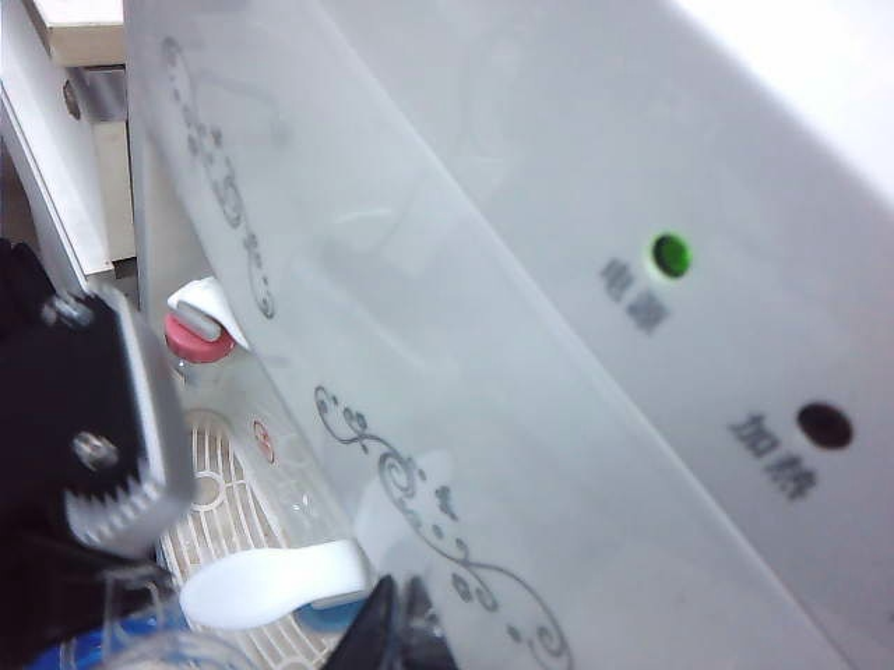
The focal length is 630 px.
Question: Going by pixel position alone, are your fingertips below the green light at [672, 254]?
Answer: yes

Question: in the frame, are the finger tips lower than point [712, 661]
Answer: no

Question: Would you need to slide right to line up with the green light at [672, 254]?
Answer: yes

